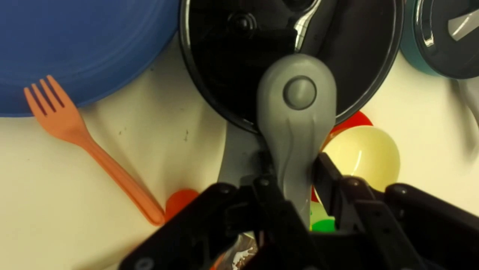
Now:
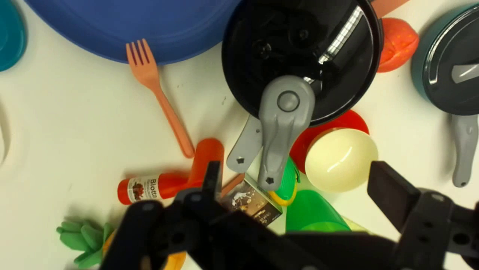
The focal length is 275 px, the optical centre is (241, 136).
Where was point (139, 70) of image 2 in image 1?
[51, 121]
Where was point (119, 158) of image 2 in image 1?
[61, 254]
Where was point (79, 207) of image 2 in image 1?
out of view
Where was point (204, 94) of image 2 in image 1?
[158, 134]
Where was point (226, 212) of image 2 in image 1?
on the gripper
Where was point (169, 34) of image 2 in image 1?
[90, 66]
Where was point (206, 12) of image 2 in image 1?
[132, 27]
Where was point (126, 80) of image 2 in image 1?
[44, 142]
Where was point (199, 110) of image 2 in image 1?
[156, 156]
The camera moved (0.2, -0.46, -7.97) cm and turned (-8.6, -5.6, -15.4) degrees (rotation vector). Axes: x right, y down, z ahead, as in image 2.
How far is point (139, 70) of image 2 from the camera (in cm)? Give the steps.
Same point in image 1: (51, 121)
Lens distortion: small
With the camera's turn undone = (51, 121) rotated by (8.6, 5.6, 15.4) degrees = (98, 36)
Parallax in x = 98 − 139 = -41 px
Pixels from centre = 98 − 241 = -143 px
Depth = (focal length × move right − pixels from centre × move ahead) / parallax = (275 × 0.2 − (-143) × (-7.97)) / (-41) = (55 − 1139.71) / (-41) = -1084.71 / (-41) = 26.5 cm
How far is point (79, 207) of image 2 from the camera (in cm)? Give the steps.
Same point in image 1: out of view, so can't triangulate
Depth by eye ≈ 37.5 cm
